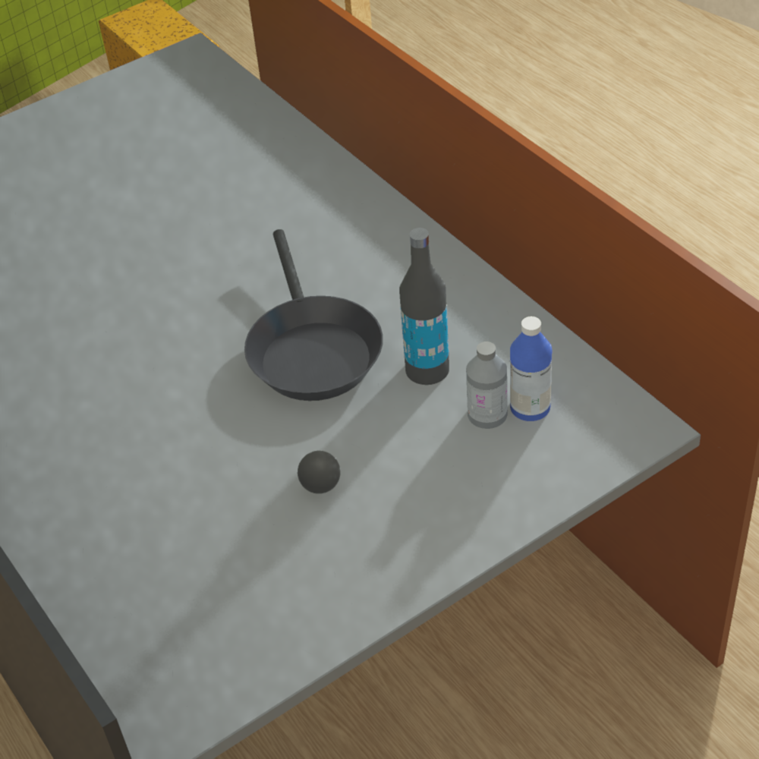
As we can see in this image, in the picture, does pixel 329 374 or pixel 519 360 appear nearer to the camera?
pixel 519 360

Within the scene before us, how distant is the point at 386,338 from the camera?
249.4 centimetres

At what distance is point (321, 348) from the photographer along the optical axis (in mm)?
2484

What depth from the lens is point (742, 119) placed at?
4.211 meters

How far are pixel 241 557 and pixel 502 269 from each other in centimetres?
97.3

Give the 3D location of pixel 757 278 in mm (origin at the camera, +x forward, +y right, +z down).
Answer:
(3720, 992, -266)

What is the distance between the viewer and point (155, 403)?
7.944ft

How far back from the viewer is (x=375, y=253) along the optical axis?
2.659 metres

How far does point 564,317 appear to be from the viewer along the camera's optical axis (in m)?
2.759

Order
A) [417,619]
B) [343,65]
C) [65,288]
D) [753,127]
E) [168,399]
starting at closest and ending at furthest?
1. [417,619]
2. [168,399]
3. [65,288]
4. [343,65]
5. [753,127]

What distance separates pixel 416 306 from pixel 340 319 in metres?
0.270

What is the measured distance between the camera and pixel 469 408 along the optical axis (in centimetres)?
232.2

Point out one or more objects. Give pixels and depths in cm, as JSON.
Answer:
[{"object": "ball", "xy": [319, 472], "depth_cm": 220.8}, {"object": "pan", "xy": [312, 341], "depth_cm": 249.7}]

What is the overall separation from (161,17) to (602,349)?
194.9 centimetres

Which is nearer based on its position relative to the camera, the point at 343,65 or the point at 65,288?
the point at 65,288

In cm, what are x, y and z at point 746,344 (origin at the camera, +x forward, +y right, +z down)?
(231.1, 59.9, -5.6)

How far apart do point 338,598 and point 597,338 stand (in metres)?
0.853

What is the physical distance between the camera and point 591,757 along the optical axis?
2783 millimetres
